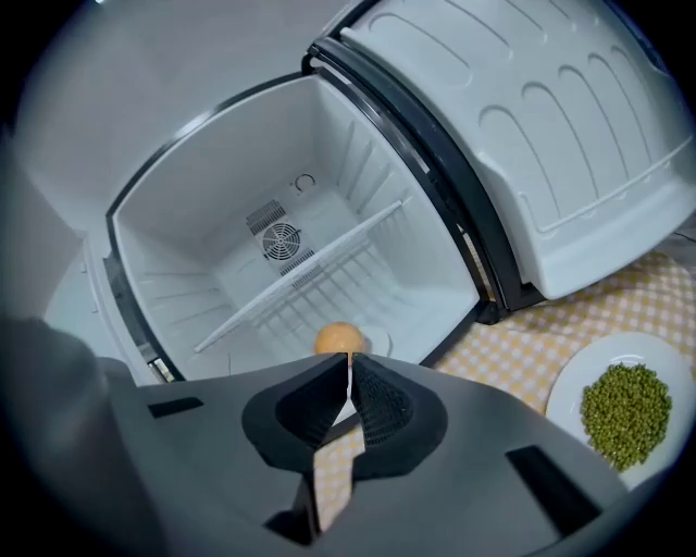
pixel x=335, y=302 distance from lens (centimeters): 37.5
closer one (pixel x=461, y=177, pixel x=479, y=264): pixel x=461, y=177
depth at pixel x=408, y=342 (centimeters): 22.6
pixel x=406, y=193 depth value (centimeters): 19.9
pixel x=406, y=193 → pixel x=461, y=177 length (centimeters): 7.8
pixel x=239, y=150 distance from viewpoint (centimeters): 20.0
